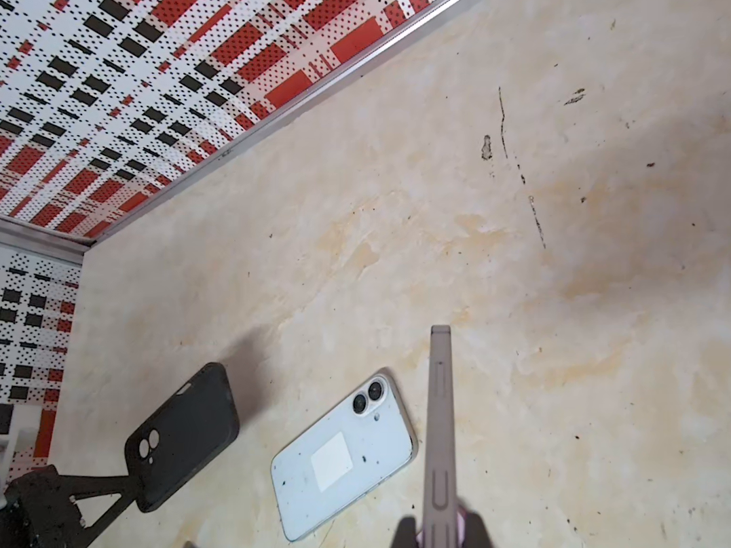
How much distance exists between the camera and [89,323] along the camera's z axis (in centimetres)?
76.6

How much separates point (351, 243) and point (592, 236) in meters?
0.221

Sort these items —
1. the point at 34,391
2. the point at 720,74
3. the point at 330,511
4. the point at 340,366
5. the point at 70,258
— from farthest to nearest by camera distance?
the point at 70,258, the point at 34,391, the point at 340,366, the point at 330,511, the point at 720,74

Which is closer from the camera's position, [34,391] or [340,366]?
[340,366]

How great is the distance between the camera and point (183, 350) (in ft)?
1.890

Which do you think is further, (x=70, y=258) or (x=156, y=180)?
(x=70, y=258)

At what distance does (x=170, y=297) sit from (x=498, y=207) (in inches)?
17.97

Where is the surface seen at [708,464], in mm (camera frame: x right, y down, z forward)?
(184, 96, 218)

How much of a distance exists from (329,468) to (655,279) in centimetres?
27.9

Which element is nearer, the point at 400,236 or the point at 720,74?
the point at 720,74

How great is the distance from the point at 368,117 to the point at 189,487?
40.2 cm

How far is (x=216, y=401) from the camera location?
16.66 inches

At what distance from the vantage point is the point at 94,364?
28.15 inches

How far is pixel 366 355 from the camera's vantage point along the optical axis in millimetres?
393

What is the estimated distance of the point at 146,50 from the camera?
0.559 meters

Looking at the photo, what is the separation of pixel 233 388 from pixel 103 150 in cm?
40.7

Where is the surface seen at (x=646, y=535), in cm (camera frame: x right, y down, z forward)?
(15.5, 13.5, 22.8)

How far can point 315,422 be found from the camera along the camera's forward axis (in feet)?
1.345

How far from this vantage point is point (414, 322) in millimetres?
368

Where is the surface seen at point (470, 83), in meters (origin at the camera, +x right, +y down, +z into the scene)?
(0.095, -0.158, 0.399)

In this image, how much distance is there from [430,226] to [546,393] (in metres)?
0.161

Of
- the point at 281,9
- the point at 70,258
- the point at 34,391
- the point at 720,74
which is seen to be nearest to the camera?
the point at 720,74

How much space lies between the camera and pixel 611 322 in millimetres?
269
